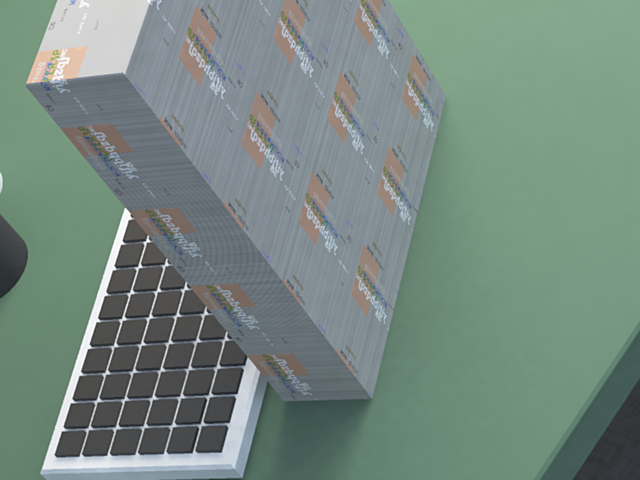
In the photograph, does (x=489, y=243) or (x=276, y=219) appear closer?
(x=276, y=219)

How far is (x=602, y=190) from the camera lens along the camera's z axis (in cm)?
121.6

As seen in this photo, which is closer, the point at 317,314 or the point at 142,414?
the point at 317,314

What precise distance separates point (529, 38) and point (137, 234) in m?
0.269

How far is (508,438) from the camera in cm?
114.3

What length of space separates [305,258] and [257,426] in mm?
131

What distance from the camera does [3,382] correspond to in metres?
1.328

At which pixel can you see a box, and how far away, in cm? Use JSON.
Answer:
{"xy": [259, 162], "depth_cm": 110.0}

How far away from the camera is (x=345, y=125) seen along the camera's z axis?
3.896 ft

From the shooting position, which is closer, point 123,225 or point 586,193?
point 586,193

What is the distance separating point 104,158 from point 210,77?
2.58 inches

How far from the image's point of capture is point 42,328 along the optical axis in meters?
1.341

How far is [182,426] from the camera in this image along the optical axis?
4.023 ft

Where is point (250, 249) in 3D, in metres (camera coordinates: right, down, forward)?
(-0.035, 0.005, 1.094)

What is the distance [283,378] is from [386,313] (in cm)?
7.1

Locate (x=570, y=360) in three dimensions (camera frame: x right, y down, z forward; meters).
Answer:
(0.134, 0.065, 1.156)

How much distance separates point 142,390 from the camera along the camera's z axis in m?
1.251

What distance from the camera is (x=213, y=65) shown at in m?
1.064
